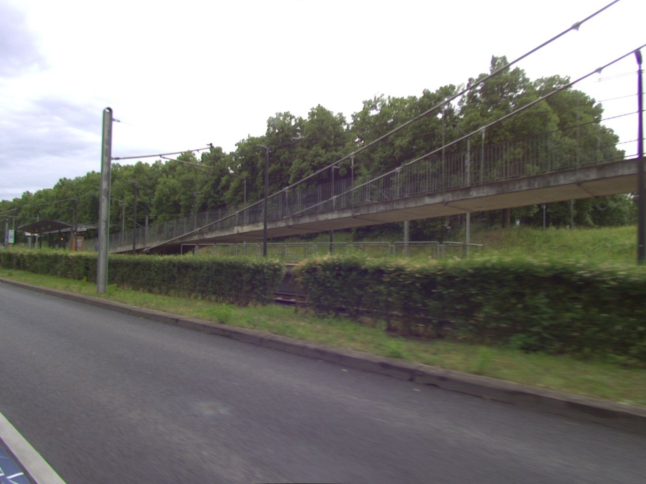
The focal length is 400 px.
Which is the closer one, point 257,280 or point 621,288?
point 621,288

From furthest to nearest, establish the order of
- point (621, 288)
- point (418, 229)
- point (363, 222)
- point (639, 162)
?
1. point (418, 229)
2. point (363, 222)
3. point (639, 162)
4. point (621, 288)

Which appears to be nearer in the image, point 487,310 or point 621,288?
point 621,288

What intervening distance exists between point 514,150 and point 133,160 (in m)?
30.2

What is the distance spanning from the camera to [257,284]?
941 centimetres

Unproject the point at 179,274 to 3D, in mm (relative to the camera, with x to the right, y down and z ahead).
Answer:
(-4341, 962, 11974)

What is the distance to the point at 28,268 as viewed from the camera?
2293 centimetres

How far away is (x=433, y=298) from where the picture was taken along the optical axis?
697cm

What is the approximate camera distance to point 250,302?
32.3 ft

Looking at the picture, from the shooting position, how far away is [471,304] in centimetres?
663

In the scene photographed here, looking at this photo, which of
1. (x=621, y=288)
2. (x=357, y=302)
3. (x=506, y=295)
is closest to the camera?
(x=621, y=288)

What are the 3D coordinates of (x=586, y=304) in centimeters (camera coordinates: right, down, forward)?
(347, 80, 553)

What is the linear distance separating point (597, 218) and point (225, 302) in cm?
5132

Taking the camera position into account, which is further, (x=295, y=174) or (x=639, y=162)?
(x=295, y=174)

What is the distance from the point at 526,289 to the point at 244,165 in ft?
178

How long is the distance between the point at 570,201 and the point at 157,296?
46.0 ft

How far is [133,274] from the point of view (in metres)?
13.7

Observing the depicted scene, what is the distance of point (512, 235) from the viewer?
1358 inches

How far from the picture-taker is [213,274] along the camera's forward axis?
10504 millimetres

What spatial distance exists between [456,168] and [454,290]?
34027 millimetres

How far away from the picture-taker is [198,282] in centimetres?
1114

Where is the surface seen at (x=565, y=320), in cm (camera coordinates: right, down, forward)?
(315, 99, 543)

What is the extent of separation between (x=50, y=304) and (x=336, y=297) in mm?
9073
